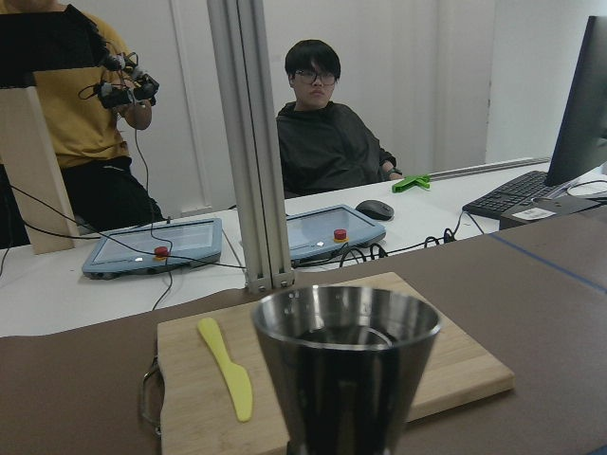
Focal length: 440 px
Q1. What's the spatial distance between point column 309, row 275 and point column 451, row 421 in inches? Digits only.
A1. 12.1

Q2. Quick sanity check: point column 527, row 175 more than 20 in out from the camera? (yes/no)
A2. Yes

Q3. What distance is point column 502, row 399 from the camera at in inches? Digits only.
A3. 16.4

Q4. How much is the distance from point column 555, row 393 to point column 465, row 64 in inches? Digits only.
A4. 86.3

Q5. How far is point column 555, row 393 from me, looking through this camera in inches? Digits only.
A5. 16.5

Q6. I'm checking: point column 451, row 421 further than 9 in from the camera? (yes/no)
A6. Yes

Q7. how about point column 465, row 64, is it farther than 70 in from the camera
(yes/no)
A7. Yes

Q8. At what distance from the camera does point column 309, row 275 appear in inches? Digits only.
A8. 25.8

